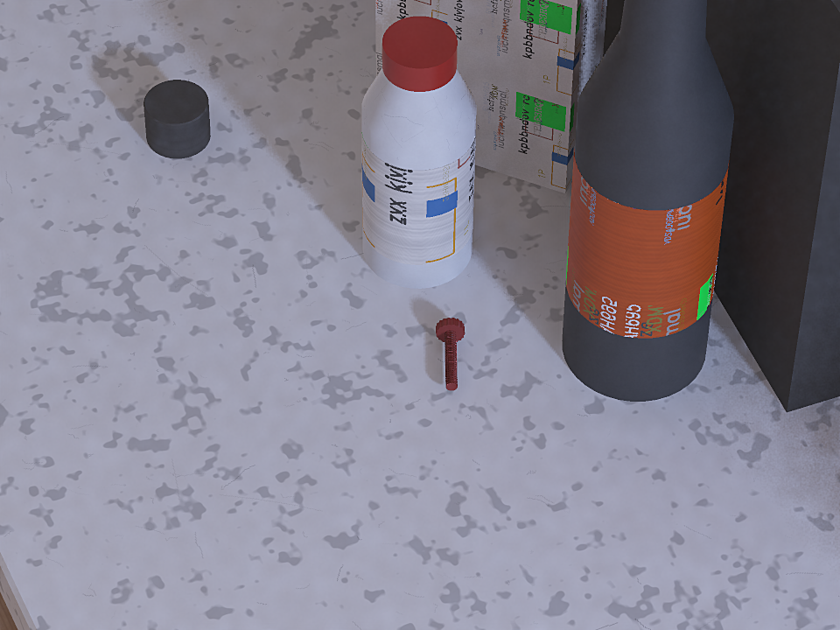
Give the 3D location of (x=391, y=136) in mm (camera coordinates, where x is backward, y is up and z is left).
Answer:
(-1267, 72, 11)

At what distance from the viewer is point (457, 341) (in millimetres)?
1310

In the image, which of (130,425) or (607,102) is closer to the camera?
(607,102)

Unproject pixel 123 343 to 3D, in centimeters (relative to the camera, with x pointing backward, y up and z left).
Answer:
(-131.0, -1.2, 12.3)

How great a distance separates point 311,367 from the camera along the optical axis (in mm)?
1302

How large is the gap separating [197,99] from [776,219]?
27.7cm

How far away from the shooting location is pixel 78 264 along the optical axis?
1.34 metres

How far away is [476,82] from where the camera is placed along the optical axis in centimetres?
133.9

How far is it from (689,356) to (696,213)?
3.52 inches

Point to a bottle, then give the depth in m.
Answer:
(418,158), 1.271 m

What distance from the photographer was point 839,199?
3.926 ft

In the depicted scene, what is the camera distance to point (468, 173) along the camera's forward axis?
4.249 feet

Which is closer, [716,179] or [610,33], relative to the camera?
[716,179]

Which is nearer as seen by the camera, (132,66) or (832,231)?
(832,231)

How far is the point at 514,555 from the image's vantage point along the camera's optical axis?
1240 mm

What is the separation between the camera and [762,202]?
1.25 m

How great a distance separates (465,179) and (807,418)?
170 mm

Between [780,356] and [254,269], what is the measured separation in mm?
227
